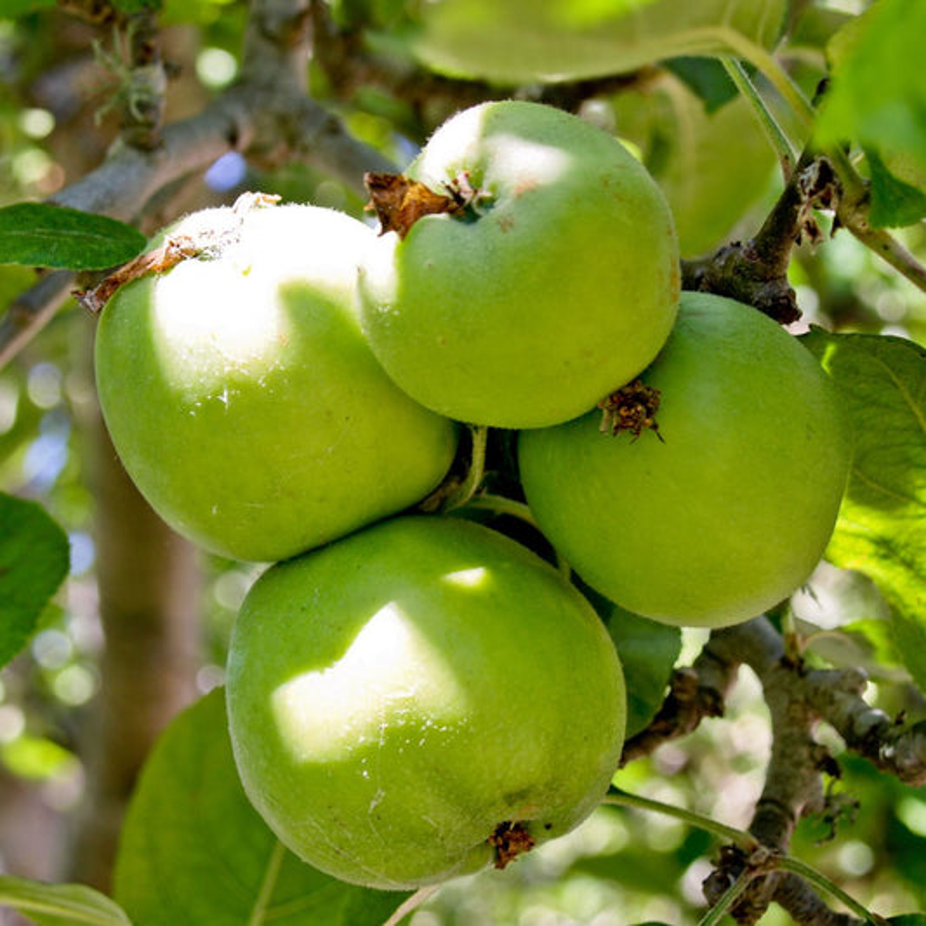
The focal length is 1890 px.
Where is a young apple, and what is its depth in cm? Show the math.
Location: (421, 701)
Edges: (230, 701), (622, 704)
Span in the image = √((622 − 230)² + (704 − 701)²) = 392 px
Physical span ≈ 6.2 cm
Depth = focal length × physical span ÷ span in the image = 1890 × 6.2 ÷ 392 = 29.9 cm
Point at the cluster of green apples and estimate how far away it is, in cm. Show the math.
Location: (367, 428)
Edges: (367, 879), (548, 108)
Span in the image = √((548 − 367)² + (879 − 108)²) = 792 px
Physical span ≈ 12.6 cm
Depth = focal length × physical span ÷ span in the image = 1890 × 12.6 ÷ 792 = 30.1 cm
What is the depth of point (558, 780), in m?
0.302
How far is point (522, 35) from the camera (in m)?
0.268
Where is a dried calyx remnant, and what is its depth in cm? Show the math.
Location: (176, 251)
Edges: (80, 303), (278, 197)
Span in the image = √((278 − 80)² + (303 − 197)²) = 225 px
Physical span ≈ 3.8 cm
Depth = focal length × physical span ÷ span in the image = 1890 × 3.8 ÷ 225 = 31.9 cm
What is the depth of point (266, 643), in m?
0.309
